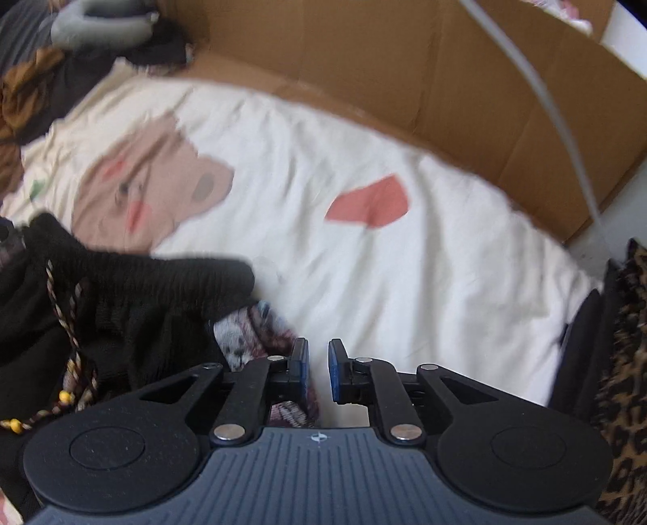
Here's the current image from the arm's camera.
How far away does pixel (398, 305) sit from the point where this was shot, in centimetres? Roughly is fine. about 21 cm
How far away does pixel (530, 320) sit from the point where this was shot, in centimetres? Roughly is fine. about 20 cm
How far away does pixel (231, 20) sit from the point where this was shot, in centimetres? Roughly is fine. about 39 cm
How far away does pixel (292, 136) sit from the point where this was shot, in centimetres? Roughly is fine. about 30 cm
